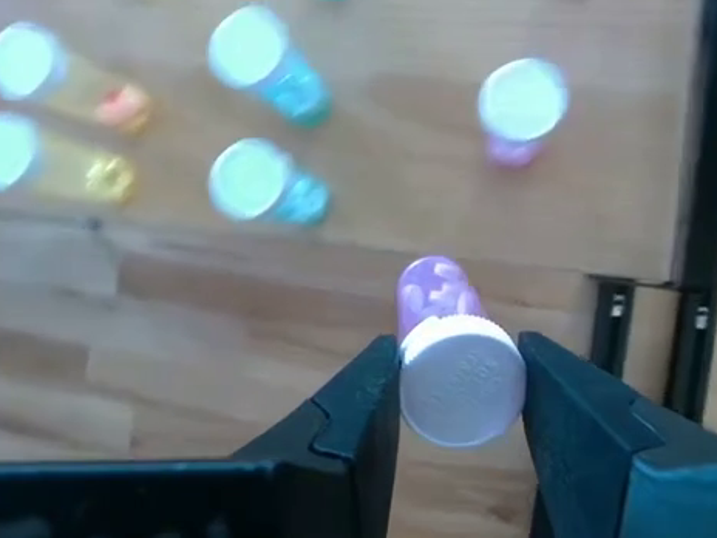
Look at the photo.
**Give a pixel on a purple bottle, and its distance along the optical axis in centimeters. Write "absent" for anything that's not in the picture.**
x=431, y=286, 12.8 centimetres

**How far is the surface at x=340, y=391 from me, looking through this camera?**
It's about 7.7 centimetres away.

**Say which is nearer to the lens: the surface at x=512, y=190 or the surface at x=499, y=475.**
The nearer one is the surface at x=512, y=190.

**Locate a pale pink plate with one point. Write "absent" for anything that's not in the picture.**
absent

